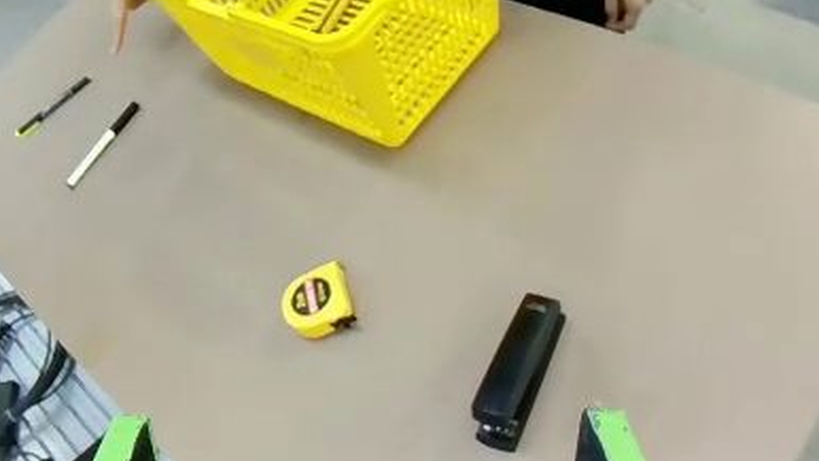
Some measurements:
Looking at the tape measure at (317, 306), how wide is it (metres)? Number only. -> 0.060
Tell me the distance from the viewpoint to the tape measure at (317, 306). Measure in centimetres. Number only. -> 65.8
